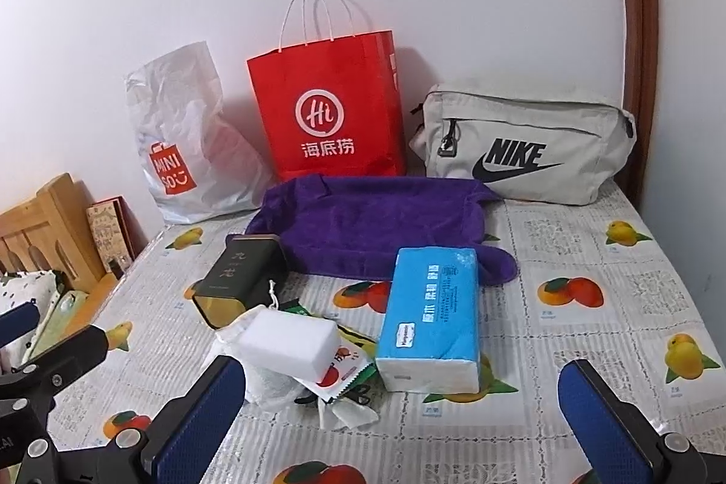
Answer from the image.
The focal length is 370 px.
<question>When sorting by increasing size, is it an error if the blue tissue pack comes later than the white plastic bag located at (203, 170)?</question>
<answer>yes</answer>
<question>Is it false that the white plastic bag located at (203, 170) is smaller than the blue tissue pack in real life?</question>
<answer>yes</answer>
